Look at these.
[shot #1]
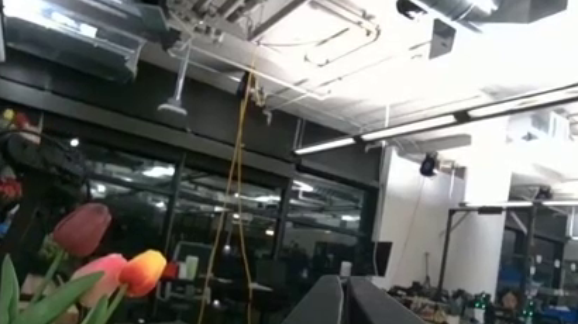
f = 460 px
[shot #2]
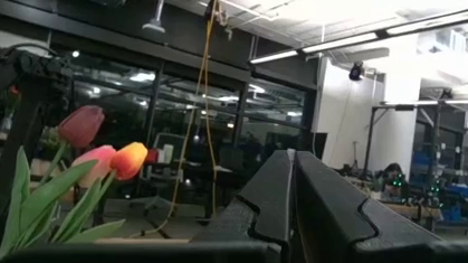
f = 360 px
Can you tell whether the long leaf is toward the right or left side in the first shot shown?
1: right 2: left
2: left
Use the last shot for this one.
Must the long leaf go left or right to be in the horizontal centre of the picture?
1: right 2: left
1: right
